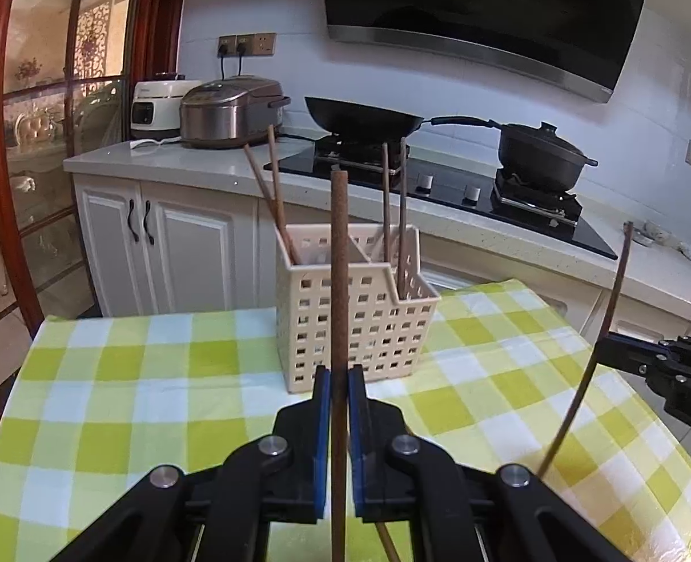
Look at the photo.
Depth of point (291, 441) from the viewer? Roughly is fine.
8cm

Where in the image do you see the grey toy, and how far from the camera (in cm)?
Not in this picture

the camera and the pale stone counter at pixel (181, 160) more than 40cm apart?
Yes

